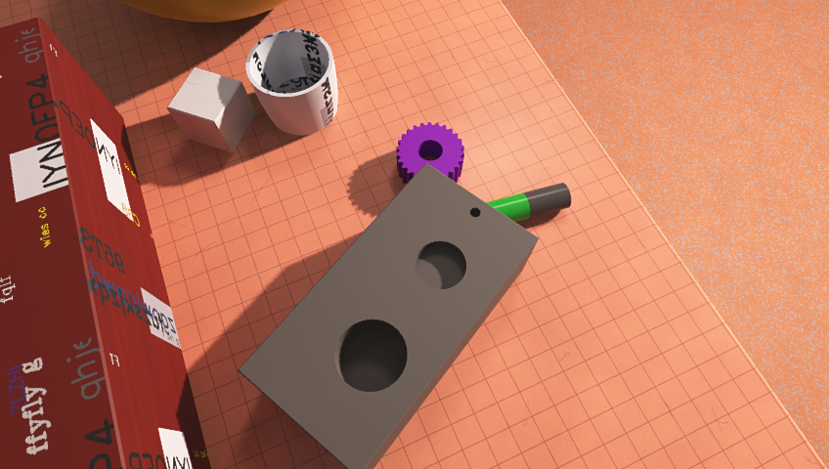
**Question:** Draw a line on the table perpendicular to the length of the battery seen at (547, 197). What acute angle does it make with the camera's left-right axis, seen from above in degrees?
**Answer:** 75 degrees

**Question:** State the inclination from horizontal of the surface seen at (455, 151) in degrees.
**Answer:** 1 degree

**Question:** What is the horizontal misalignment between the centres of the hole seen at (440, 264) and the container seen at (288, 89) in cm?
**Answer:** 14.3 cm

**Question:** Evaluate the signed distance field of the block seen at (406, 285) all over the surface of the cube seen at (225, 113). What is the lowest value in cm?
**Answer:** 10.8 cm

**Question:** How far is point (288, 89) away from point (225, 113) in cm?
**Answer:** 4.9 cm

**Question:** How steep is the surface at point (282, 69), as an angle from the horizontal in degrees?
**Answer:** 84 degrees

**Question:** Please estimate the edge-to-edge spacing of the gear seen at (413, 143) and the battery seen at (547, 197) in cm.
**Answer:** 1.9 cm

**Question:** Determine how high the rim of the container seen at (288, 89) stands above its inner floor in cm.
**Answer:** 3.4 cm

